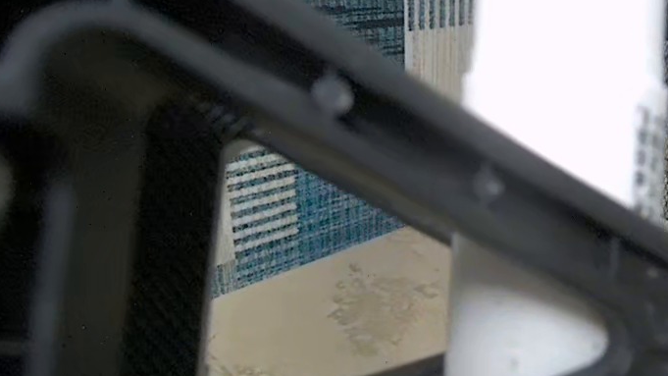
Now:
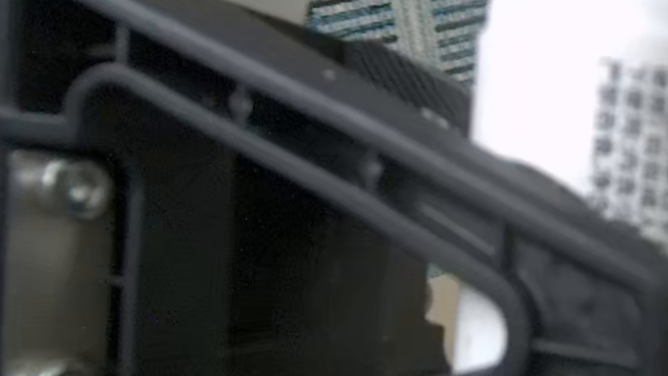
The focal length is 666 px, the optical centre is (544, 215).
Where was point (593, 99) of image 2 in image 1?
moved
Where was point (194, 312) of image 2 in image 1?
moved
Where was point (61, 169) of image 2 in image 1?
moved
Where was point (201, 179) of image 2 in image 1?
moved
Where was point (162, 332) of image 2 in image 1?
moved
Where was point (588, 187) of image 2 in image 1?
moved
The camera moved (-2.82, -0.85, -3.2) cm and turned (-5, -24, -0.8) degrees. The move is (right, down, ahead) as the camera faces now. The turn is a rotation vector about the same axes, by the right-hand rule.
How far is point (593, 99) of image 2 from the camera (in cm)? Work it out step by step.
Same point in image 1: it moved, so can't triangulate
Depth ≈ 6.1 cm
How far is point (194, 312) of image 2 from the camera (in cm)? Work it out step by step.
Same point in image 1: it moved, so can't triangulate
Depth ≈ 8.0 cm
